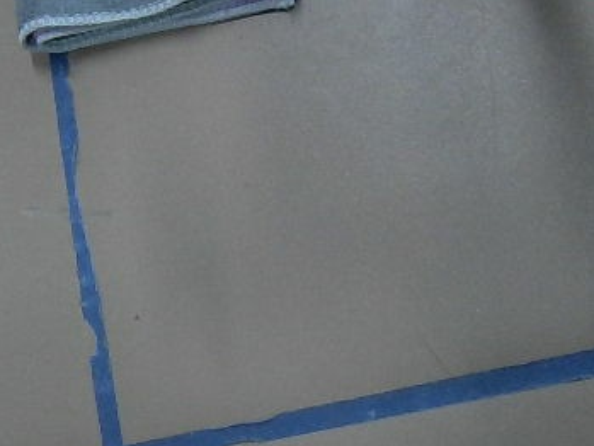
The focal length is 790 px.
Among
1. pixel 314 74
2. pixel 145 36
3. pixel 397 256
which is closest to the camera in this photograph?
pixel 397 256

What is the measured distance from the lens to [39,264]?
359mm

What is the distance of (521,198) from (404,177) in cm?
4.6

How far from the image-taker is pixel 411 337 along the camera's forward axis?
0.306 meters

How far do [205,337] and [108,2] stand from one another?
157 millimetres

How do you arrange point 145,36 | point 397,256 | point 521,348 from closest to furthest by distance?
point 521,348, point 397,256, point 145,36

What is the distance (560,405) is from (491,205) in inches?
3.14

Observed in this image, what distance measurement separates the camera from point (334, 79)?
336mm

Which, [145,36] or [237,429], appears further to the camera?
[145,36]

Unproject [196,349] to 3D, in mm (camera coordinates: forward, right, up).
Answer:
(330, -43, -54)

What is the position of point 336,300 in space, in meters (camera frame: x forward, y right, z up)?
(0.317, 0.016, -0.031)

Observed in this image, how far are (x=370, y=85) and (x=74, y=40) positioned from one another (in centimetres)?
14.0

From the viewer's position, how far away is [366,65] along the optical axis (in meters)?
0.333

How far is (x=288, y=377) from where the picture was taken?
317 millimetres

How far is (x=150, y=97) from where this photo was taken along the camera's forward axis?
359 mm

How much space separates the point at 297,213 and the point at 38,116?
13.8cm

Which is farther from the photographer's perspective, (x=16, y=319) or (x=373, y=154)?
(x=16, y=319)

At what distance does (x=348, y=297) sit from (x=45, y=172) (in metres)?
0.157

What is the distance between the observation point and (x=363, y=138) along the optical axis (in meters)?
0.327

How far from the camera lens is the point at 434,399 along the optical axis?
0.980 feet

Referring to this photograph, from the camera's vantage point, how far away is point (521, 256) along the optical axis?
0.984ft

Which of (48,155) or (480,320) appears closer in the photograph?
(480,320)

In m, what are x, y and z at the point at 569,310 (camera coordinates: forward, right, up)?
(0.292, 0.101, -0.033)
